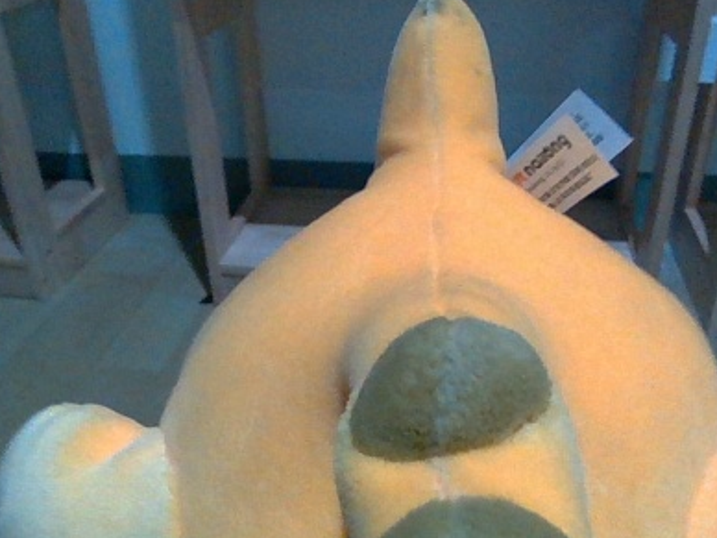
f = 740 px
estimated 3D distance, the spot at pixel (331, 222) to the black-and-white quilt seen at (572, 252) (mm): no black-and-white quilt in this image
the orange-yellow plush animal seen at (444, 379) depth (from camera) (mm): 72
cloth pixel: not in this picture
